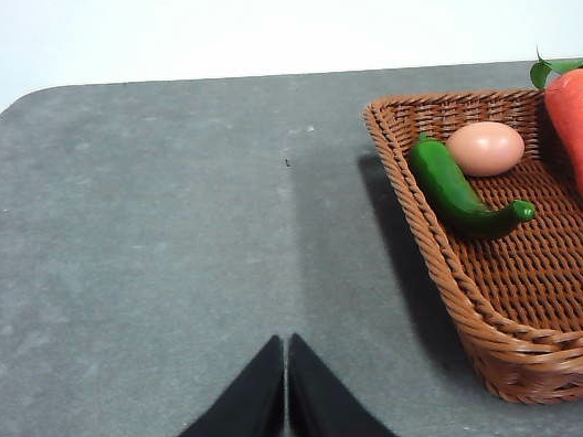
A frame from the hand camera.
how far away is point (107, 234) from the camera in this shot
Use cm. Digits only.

39.5

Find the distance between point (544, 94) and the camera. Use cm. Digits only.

42.5

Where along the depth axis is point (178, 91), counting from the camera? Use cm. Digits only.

69.7

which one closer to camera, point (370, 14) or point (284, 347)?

point (284, 347)

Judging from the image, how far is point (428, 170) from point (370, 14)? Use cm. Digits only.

40.9

